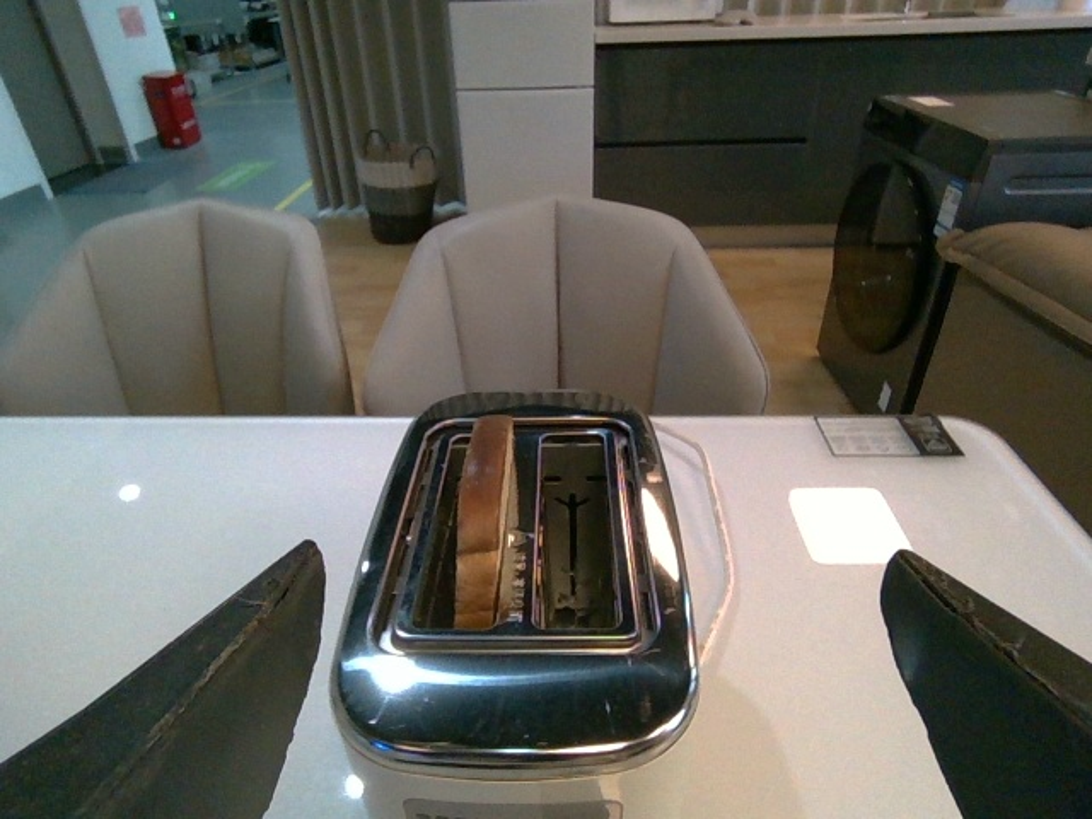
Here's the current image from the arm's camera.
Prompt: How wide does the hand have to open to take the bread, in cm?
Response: 2.2

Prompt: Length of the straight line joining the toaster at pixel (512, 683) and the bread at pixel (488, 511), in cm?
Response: 7.4

